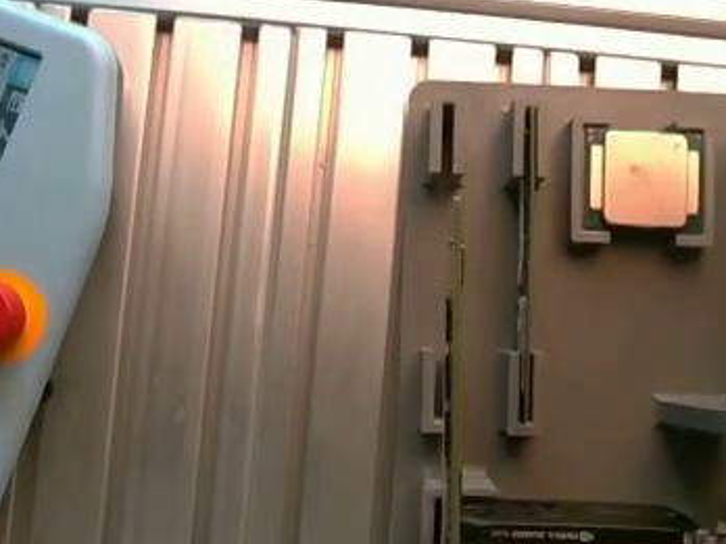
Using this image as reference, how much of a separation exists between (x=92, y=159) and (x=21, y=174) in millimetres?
29

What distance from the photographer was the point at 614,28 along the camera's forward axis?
397 millimetres

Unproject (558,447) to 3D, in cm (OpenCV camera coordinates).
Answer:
(8.7, 7.8, 35.8)

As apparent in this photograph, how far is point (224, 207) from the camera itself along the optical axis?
383 millimetres

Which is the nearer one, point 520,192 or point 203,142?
point 520,192

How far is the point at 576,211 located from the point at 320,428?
0.491 feet

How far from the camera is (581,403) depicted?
1.184 feet

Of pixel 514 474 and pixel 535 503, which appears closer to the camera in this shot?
pixel 535 503

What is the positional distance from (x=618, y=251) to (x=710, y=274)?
4.4cm

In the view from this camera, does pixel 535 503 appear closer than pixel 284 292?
Yes

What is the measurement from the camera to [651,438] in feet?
1.178

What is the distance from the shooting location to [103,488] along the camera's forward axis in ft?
1.206

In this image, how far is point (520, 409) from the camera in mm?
342

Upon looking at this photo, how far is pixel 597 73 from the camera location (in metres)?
0.388

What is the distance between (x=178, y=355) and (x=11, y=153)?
0.358ft

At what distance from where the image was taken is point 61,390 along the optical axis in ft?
1.226

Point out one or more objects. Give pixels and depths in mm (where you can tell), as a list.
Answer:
- square processor (645, 180): 359 mm
- ram (457, 399)

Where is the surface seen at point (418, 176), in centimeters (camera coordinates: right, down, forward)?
(2.6, -4.4, 37.7)
